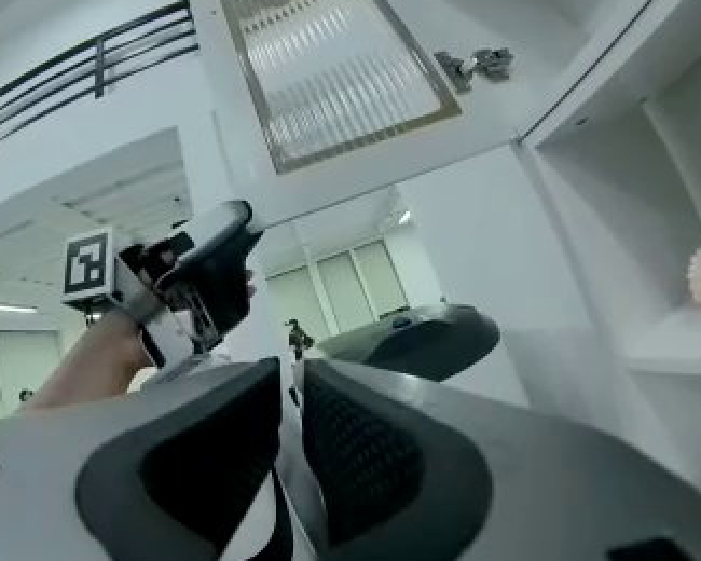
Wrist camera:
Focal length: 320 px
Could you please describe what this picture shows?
A gripper's jaws are seen up close in front of an open white cabinet in a bright room, with a person's arm holding another device on the left.
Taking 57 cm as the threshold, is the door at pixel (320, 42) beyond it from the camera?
Nope.
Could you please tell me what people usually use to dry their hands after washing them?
A towel
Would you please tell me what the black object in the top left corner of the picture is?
It is a metal railing with horizontal bars.
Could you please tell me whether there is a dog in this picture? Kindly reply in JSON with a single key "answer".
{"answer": "no"}
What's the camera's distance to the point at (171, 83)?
Roughly 152 cm from the viewpoint.
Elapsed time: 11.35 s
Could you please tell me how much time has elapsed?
The elapsed time is 11.35 s.
